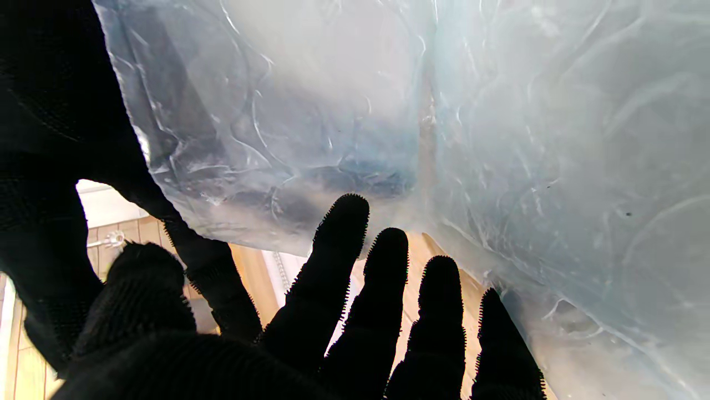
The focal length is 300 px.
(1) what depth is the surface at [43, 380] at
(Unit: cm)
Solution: 35.0
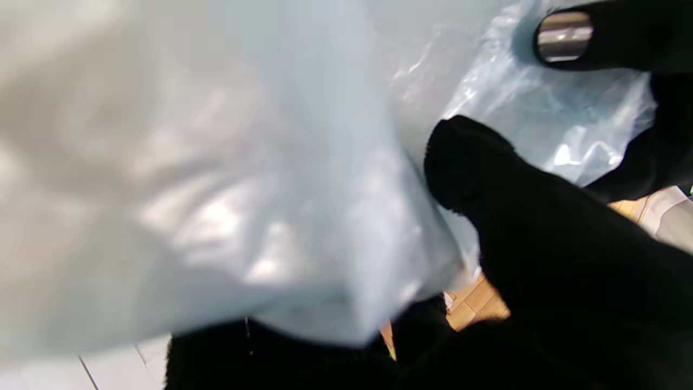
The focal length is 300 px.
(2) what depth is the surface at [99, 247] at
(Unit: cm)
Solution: 12.2
